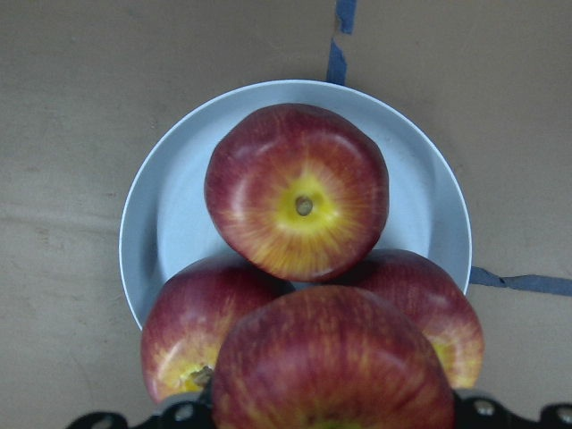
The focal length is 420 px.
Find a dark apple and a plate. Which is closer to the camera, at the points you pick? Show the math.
Dark apple: at (297, 182), depth ~ 15.5 cm
Plate: at (167, 231), depth ~ 22.5 cm
Comparison: 15.5 < 22.5
Closer: dark apple
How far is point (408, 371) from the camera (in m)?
0.12
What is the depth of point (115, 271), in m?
0.24
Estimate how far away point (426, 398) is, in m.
0.11
